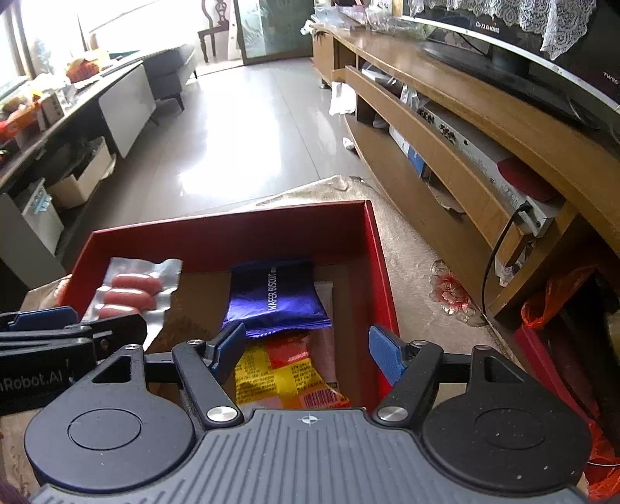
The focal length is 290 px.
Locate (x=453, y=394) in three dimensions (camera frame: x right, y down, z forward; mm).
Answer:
(108, 100, 182)

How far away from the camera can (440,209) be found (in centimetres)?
52.7

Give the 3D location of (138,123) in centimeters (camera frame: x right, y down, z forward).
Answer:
(-73.9, -59.6, 98.1)

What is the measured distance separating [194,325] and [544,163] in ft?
1.180

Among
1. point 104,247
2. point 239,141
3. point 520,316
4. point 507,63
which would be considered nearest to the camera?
point 104,247

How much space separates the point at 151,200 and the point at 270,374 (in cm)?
86.3

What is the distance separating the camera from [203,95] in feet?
4.916

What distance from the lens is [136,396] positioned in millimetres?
56

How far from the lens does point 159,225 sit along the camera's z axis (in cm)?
23.1

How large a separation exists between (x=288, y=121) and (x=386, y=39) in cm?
56.1

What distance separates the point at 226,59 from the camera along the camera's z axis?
2.295m

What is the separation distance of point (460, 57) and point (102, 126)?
1065mm

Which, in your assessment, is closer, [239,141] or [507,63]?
[507,63]

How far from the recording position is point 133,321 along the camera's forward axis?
13.6 cm

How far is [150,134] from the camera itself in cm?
118.3

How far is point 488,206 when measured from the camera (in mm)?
284

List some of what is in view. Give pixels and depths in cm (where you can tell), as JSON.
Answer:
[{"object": "red-yellow snack packet", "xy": [286, 372], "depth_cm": 17.0}, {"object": "orange bag", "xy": [558, 294]}, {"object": "red box", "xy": [240, 236], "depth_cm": 24.3}, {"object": "long wooden TV cabinet", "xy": [479, 107], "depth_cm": 27.1}, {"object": "blue wafer biscuit pack", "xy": [275, 296], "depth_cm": 21.0}]

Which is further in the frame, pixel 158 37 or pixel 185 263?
pixel 158 37
